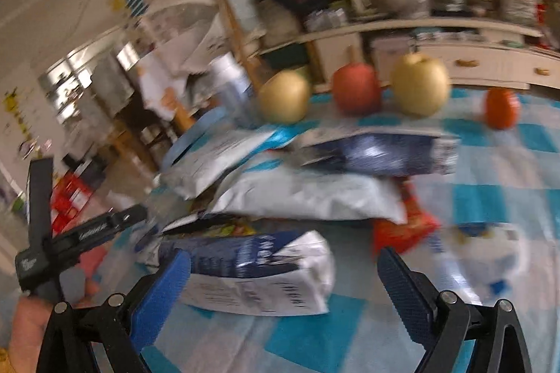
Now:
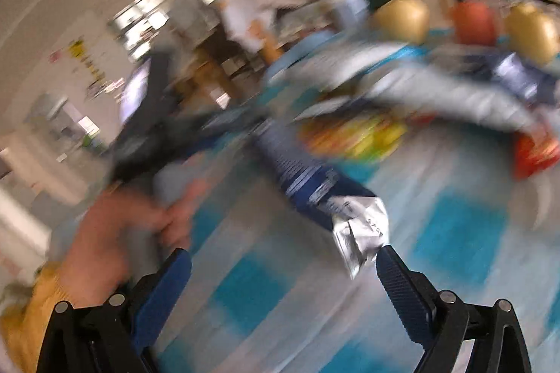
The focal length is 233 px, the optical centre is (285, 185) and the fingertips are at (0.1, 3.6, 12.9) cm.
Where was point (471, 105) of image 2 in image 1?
[315, 206]
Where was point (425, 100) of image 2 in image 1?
[265, 211]
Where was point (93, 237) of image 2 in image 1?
[26, 329]
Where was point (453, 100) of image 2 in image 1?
[293, 206]
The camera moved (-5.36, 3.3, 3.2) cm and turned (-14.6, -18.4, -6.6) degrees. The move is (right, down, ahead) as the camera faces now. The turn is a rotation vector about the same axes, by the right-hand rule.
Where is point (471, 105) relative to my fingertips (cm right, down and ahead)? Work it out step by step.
Same point in image 1: (315, 206)
Lens distortion: too large to triangulate
Depth by eye ≈ 11.1 cm
Right of the camera ≈ 12.4 cm
Down from the camera ≈ -5.3 cm
From the fingertips = (right, down, depth) - fingertips = (12.4, -5.3, 11.1) - (0.1, 3.6, 12.9) = (12.3, -8.9, -1.8) cm
Is that point where the fingertips would close? no
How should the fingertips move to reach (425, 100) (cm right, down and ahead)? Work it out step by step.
Same point in image 1: (265, 211)
Lens distortion: too large to triangulate
Depth by eye ≈ 12.7 cm
Right of the camera ≈ 9.3 cm
Down from the camera ≈ -5.6 cm
From the fingertips = (right, down, depth) - fingertips = (9.3, -5.6, 12.7) - (0.1, 3.6, 12.9) = (9.2, -9.2, -0.2) cm
Is that point where the fingertips would close? no
